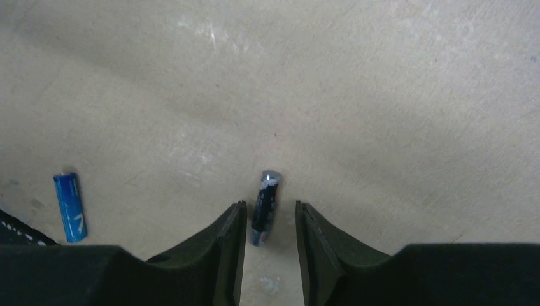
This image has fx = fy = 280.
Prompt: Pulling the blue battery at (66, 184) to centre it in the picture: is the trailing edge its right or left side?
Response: left

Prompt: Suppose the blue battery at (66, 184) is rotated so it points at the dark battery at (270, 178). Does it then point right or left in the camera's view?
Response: right

